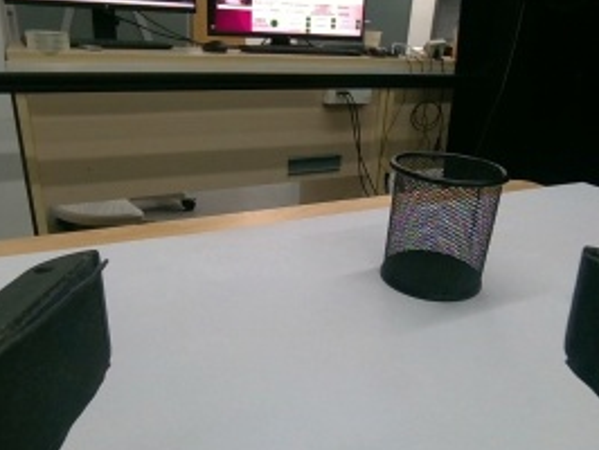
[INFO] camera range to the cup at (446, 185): 34.3 centimeters
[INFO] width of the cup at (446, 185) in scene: 7.3 centimeters
